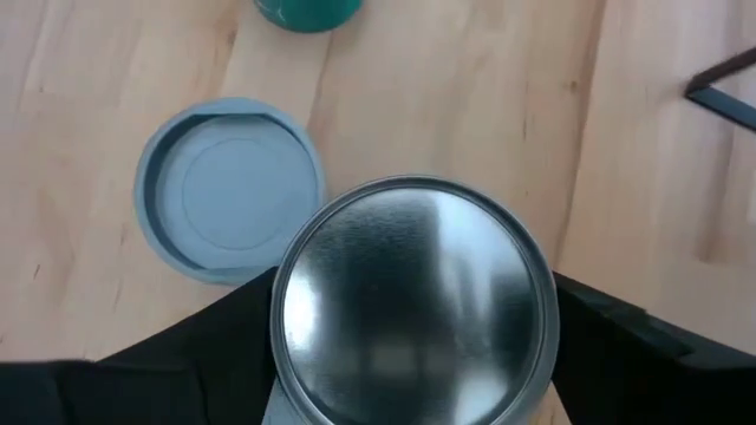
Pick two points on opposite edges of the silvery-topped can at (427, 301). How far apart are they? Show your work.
Real span ≈ 6.6 cm
Opposite edges: (272, 301), (556, 301)
Apparent span = 556 - 272 = 284 px
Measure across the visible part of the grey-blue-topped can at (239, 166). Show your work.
Real span ≈ 6.3 cm
Opposite edges: (168, 262), (281, 111)
Apparent span = √((281 - 168)² + (262 - 111)²) = 189 px
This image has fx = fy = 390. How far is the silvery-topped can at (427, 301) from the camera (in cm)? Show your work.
Depth = focal length · real span / apparent span = 390 · 6.6 / 284 = 9.1 cm
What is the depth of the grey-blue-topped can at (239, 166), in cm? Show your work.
Depth = focal length · real span / apparent span = 390 · 6.3 / 189 = 13.0 cm
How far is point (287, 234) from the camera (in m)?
0.133
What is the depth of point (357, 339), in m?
0.091
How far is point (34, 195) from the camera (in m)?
0.181
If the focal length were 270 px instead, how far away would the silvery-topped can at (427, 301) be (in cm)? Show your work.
Depth = focal length · real span / apparent span = 270 · 6.6 / 284 = 6.3 cm
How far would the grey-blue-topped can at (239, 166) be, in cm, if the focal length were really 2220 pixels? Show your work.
Depth = focal length · real span / apparent span = 2220 · 6.3 / 189 = 74.0 cm
